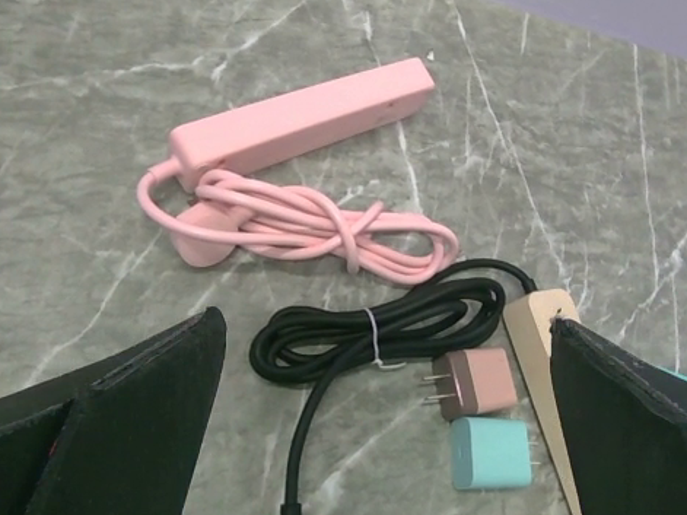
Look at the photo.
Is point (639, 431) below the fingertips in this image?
Yes
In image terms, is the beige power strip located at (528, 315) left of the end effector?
No
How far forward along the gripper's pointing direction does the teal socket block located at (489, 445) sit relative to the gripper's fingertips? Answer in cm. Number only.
5.4
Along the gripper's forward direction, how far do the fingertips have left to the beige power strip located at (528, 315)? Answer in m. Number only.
0.143
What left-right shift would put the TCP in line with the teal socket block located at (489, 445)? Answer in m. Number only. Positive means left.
-0.055
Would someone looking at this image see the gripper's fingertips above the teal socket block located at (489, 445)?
Yes
